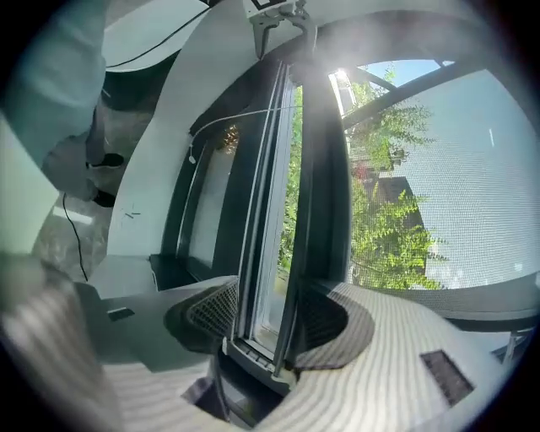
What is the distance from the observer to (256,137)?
19.3 cm

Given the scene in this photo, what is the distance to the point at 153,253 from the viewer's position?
52.1 centimetres

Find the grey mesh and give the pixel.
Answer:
(472, 168)

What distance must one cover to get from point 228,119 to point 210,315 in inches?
30.50

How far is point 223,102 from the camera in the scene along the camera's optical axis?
0.470 m

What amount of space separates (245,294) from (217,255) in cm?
8.8

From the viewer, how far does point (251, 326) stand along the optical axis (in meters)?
0.136

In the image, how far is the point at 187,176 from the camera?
0.635m

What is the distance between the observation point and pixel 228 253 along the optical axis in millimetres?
187

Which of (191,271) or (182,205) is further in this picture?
(182,205)

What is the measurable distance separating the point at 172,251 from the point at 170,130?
0.700m

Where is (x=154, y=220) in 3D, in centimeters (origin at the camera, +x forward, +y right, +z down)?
(54.0, -59.1, 3.6)

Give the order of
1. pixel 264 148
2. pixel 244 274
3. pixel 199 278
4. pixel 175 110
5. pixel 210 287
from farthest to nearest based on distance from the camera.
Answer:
1. pixel 175 110
2. pixel 199 278
3. pixel 264 148
4. pixel 244 274
5. pixel 210 287

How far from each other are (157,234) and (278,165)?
0.721 metres

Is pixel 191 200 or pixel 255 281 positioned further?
pixel 191 200

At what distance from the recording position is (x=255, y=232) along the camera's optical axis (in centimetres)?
15.7

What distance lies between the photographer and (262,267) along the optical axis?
154mm

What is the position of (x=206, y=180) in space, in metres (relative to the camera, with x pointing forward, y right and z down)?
(0.599, -0.312, -0.169)

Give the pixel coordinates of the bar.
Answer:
(290, 330)
